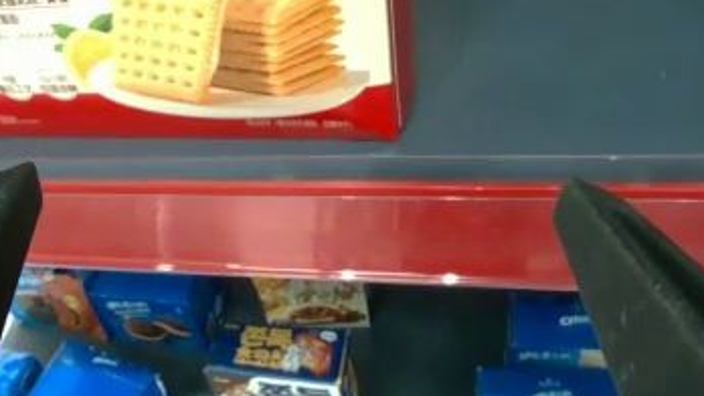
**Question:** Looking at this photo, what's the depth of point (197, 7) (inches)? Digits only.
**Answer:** 8.6

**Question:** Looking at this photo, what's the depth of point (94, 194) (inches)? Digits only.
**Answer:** 10.2

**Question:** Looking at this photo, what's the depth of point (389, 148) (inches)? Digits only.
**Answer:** 9.9

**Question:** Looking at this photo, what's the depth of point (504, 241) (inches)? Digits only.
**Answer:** 9.7

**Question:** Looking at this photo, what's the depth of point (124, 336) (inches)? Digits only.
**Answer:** 26.1

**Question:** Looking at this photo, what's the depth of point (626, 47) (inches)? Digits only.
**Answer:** 11.0

